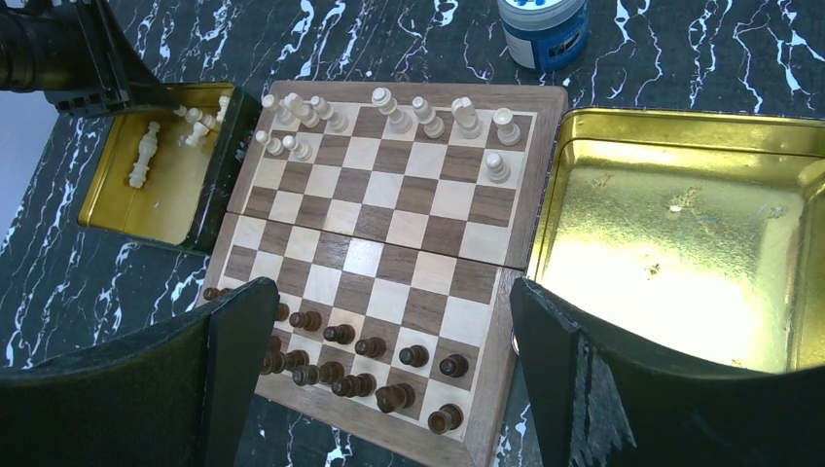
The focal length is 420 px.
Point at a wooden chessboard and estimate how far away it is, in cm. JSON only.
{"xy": [336, 228], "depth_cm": 35.5}
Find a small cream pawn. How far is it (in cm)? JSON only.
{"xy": [299, 148], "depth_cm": 38.4}
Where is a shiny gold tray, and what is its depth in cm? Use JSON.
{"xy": [680, 247], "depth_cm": 27.9}
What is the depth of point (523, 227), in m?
0.298
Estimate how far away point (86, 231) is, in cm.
51.8
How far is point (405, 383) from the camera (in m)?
0.302
